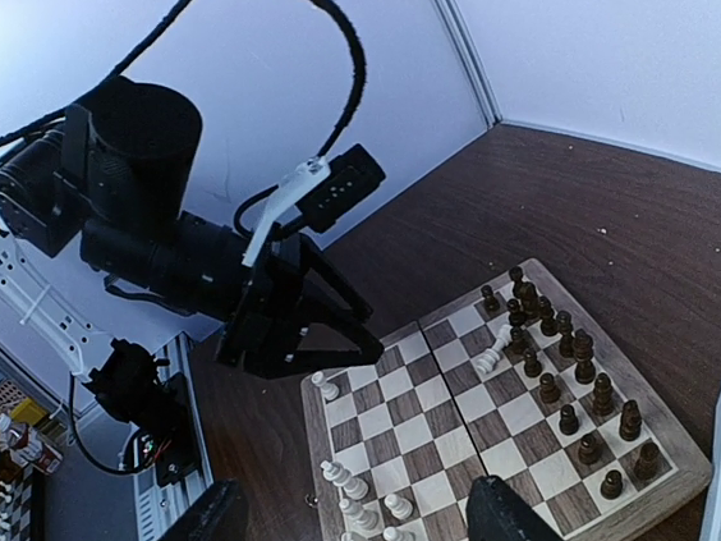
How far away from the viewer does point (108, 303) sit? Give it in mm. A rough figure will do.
657 millimetres

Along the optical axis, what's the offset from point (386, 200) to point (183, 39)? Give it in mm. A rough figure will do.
-243 millimetres

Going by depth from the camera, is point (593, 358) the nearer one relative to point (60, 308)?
yes

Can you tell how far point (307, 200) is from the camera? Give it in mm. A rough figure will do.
234 millimetres

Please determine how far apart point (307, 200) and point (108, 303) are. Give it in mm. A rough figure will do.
592 millimetres

